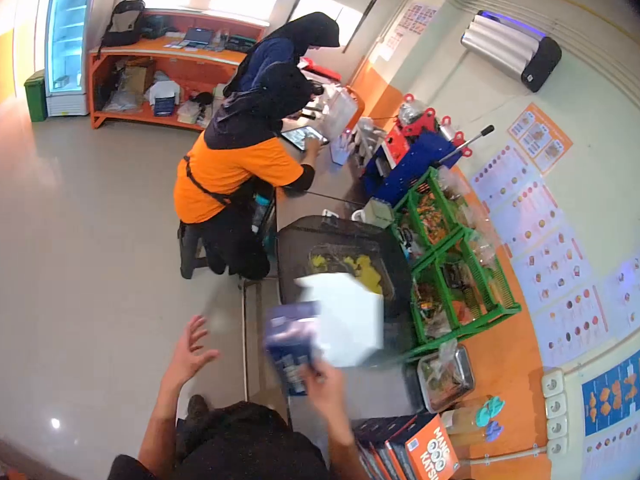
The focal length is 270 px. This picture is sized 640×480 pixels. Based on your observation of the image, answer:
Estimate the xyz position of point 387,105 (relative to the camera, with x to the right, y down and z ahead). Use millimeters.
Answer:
(471, -918, 1598)

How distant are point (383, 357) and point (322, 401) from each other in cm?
51.6

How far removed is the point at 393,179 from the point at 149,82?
2.486m

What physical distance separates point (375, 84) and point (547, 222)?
1.559 meters

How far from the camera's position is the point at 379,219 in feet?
3.297

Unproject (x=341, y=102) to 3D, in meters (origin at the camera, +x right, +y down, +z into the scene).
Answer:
(0.127, -0.764, 1.330)

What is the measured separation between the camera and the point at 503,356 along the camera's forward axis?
851mm

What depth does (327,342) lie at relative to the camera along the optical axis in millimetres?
550

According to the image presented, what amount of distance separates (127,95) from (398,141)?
241.6 cm

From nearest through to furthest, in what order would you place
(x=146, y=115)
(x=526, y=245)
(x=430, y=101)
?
(x=526, y=245), (x=430, y=101), (x=146, y=115)

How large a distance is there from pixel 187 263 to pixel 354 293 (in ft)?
3.876

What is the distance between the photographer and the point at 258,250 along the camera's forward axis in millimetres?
1529

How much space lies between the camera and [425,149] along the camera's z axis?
3.267ft

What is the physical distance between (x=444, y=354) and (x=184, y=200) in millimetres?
1181

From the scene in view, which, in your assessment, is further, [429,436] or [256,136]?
[256,136]

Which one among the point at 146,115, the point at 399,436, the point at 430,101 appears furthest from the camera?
the point at 146,115

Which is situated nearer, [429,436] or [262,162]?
[429,436]

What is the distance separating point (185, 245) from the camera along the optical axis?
1293 millimetres

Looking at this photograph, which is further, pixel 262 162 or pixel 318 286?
pixel 262 162

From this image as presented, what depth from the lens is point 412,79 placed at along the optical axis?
143.9 centimetres

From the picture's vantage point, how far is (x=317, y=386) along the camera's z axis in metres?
0.410

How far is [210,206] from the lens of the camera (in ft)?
3.410

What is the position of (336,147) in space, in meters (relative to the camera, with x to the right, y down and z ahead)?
(0.088, -0.469, 1.279)
